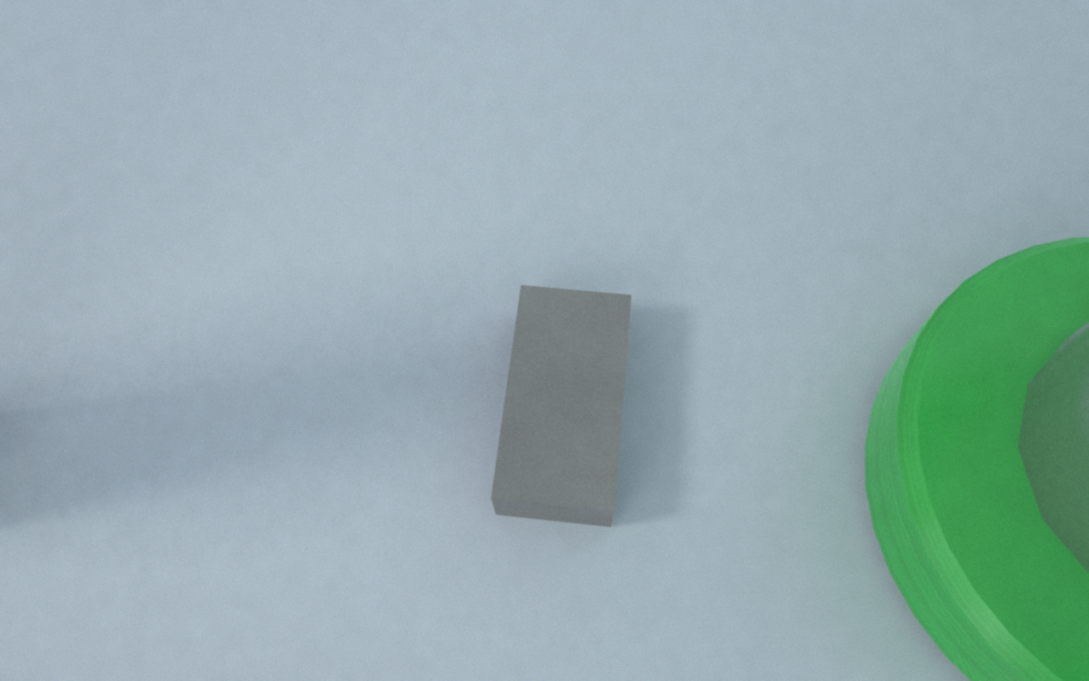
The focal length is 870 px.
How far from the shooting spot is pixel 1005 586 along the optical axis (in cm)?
20.8

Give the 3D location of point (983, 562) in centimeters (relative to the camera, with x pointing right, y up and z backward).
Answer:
(10.7, -5.4, -21.1)

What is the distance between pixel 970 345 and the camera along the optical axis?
0.772 ft

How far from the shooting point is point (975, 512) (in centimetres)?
21.6

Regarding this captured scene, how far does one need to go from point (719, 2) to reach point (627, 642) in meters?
0.24

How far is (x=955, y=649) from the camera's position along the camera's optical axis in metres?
0.22

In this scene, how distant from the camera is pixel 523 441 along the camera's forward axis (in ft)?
0.80

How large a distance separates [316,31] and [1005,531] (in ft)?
0.94

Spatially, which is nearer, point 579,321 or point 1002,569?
point 1002,569

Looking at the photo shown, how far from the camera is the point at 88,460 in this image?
0.26 meters

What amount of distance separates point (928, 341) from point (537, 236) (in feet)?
0.41

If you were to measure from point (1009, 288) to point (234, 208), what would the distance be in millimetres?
247

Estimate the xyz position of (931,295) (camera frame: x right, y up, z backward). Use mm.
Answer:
(125, 14, -281)

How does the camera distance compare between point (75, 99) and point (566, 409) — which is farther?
point (75, 99)

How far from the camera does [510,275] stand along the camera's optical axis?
287mm

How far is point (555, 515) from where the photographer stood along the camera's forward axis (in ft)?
0.81

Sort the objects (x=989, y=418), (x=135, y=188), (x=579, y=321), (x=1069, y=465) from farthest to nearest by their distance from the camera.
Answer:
(x=135, y=188), (x=579, y=321), (x=989, y=418), (x=1069, y=465)
